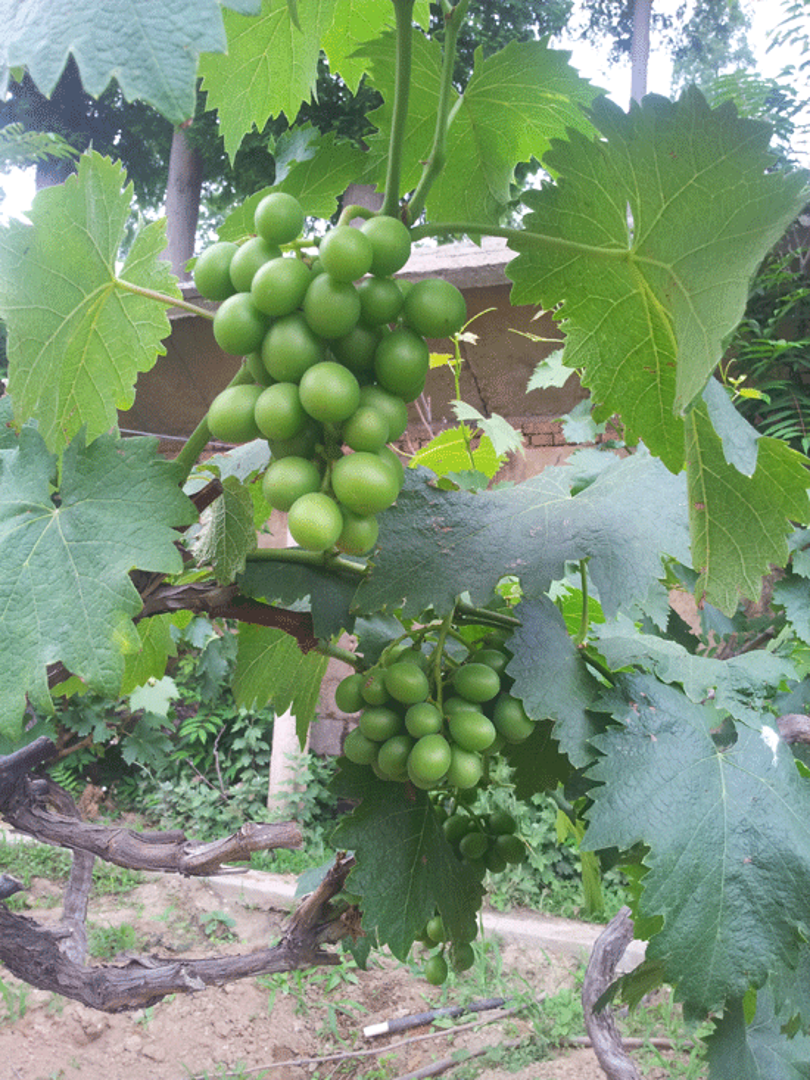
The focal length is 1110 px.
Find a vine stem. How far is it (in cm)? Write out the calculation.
Pixel: (165, 298)
Opposite edges: (115, 280), (212, 316)
Size in the image = √((212 − 115)² + (316 − 280)²) = 103 px
Real size ≈ 3.7 cm
Depth = focal length × real size / size in the image = 1110 × 3.7 / 103 = 39.9 cm
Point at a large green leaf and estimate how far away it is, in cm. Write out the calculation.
Pixel: (526, 537)
Opposite edges: (376, 560), (685, 513)
Size in the image = √((685 − 376)² + (560 − 513)²) = 313 px
Real size ≈ 12.4 cm
Depth = focal length × real size / size in the image = 1110 × 12.4 / 313 = 44.0 cm
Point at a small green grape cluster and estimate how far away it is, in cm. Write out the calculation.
Pixel: (324, 363)
Opposite edges: (289, 195), (339, 548)
Size in the image = √((339 − 289)² + (548 − 195)²) = 357 px
Real size ≈ 11.0 cm
Depth = focal length × real size / size in the image = 1110 × 11.0 / 357 = 34.2 cm
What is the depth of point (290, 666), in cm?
58.6
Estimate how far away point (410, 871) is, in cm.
49.6
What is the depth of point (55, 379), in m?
0.41
